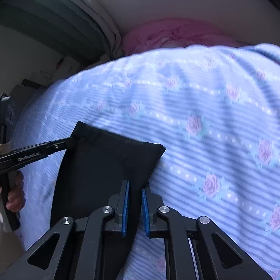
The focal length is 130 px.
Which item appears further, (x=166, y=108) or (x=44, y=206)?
(x=44, y=206)

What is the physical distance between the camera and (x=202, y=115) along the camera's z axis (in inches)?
5.69

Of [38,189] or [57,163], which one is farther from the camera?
[38,189]

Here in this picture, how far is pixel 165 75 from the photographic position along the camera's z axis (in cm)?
19.1

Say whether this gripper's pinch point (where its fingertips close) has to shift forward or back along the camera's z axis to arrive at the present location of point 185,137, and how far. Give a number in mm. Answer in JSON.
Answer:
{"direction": "forward", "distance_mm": 22}

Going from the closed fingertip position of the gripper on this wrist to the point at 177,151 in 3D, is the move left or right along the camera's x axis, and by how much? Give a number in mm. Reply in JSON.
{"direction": "right", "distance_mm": 47}

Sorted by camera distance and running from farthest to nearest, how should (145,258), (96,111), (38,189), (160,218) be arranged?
(38,189) → (96,111) → (145,258) → (160,218)

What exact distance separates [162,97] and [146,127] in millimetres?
49

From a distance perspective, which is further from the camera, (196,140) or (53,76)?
(53,76)

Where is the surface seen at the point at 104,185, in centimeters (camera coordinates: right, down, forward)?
(-4.5, 5.8, 15.8)

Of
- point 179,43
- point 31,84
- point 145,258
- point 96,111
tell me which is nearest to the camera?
point 145,258

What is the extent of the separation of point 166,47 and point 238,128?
0.79 metres

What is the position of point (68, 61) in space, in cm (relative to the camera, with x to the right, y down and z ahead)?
(-90.2, -103.0, 129.9)

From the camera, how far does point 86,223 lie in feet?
0.20

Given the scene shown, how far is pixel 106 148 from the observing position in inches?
7.11

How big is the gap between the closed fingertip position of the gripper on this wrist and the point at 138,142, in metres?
0.05

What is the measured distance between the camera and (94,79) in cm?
30.0

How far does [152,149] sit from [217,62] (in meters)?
0.17

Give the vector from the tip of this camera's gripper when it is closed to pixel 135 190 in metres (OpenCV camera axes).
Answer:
(0.000, 0.006, 0.001)

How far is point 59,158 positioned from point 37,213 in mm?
244

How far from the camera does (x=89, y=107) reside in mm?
268

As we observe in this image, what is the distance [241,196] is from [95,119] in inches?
10.23

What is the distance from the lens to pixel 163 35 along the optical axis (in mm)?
664

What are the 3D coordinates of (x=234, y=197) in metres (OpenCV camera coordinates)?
(0.097, 0.056, 0.101)

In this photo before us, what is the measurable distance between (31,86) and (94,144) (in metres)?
1.59

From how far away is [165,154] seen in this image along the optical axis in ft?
0.51

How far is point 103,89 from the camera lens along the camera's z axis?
0.26 m
